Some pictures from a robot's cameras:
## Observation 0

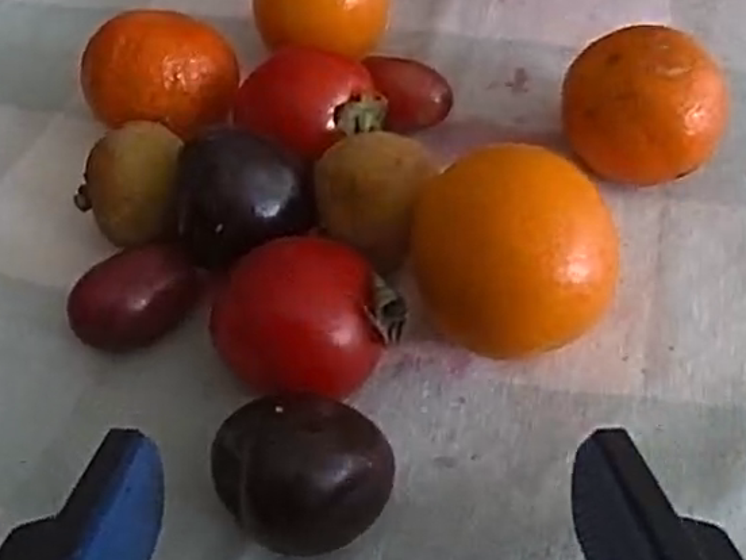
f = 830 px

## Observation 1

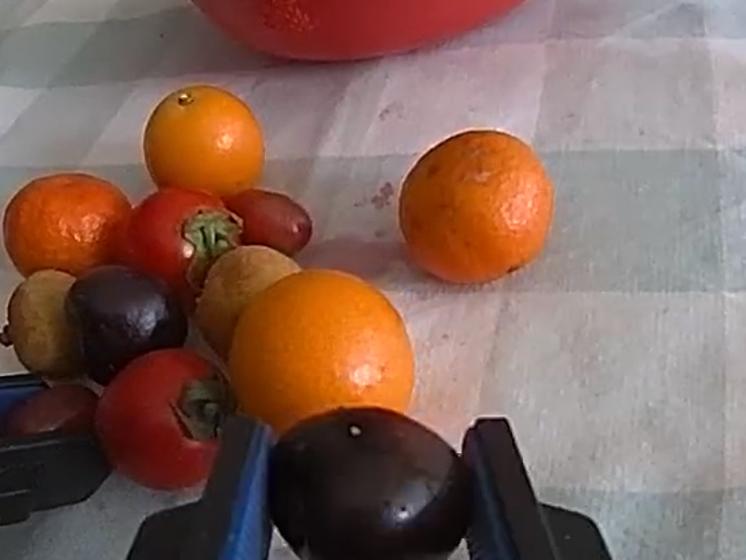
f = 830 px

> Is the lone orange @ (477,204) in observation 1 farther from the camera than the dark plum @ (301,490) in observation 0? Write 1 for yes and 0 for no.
1
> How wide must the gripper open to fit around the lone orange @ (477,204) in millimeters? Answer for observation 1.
~38 millimeters.
